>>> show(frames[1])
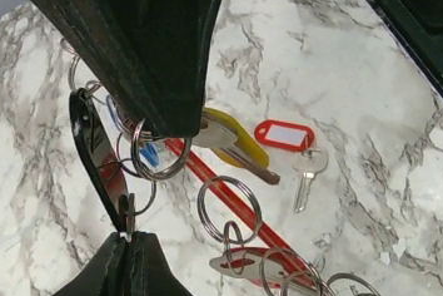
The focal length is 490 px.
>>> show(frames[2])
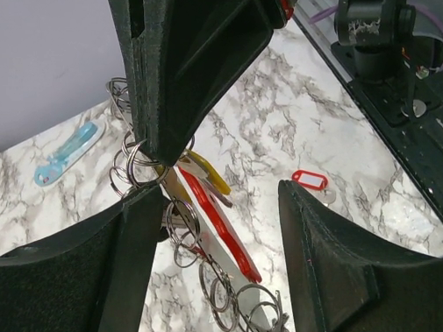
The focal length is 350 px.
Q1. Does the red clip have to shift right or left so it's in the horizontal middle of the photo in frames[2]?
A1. left

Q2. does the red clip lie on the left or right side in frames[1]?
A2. right

